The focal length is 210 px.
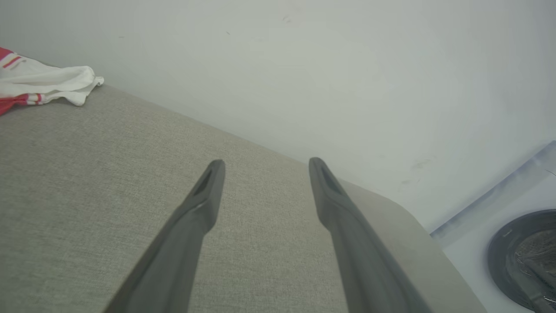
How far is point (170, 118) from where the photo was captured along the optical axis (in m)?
0.381

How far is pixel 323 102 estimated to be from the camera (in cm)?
61.7

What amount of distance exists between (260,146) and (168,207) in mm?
255

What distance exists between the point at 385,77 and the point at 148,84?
25.20 inches

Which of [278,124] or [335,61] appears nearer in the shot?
[335,61]

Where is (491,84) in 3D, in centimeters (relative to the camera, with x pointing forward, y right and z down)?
(68.2, 73.2, -22.5)

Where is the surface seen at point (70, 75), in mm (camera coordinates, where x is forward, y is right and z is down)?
(294, -299, -109)

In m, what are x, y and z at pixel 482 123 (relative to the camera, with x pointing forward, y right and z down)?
(0.769, 0.782, -0.101)

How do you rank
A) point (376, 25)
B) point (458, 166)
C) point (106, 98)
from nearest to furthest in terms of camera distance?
point (106, 98)
point (376, 25)
point (458, 166)

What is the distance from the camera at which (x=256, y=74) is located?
0.547 m

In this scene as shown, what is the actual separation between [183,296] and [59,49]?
2.168 ft

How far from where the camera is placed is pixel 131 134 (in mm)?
289

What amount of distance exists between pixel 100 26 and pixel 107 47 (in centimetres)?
4.3

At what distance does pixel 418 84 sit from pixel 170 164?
71.2 cm

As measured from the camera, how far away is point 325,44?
53.4 centimetres

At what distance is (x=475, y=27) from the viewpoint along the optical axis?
1.877 feet

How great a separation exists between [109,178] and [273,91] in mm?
437

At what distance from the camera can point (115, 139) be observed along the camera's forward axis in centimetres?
26.8

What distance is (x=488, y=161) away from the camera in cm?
89.4

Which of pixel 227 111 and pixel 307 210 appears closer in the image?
pixel 307 210

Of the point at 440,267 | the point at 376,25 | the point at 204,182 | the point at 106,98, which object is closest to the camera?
the point at 204,182

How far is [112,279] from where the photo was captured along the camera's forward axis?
6.25 inches

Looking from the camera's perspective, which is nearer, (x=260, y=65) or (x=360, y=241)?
(x=360, y=241)
